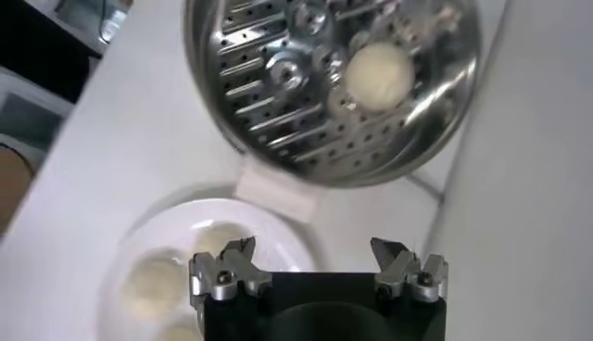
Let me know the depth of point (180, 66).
19.1 in
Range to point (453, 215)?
20.1 in
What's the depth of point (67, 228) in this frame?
17.1 in
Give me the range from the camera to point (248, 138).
13.2 in
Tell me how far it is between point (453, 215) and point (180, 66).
20.0 in
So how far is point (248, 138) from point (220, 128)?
2.7 in
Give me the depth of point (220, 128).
10.6 in
